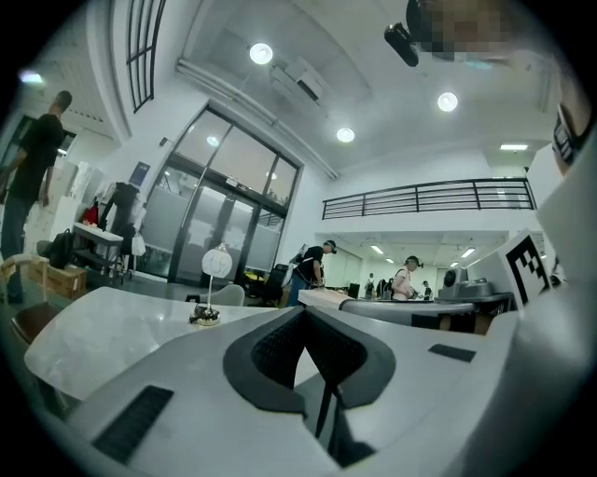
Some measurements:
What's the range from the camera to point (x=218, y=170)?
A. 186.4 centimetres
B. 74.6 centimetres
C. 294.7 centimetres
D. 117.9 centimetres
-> C
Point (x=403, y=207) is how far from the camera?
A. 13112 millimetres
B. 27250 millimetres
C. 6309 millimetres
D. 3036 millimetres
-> D
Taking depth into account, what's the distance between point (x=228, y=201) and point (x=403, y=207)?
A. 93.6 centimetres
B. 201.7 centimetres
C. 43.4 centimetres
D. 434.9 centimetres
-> D
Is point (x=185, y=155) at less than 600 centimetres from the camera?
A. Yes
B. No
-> A
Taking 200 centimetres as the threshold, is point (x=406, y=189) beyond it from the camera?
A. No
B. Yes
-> B
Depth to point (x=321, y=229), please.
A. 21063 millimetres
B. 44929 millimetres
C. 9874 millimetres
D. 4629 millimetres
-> D
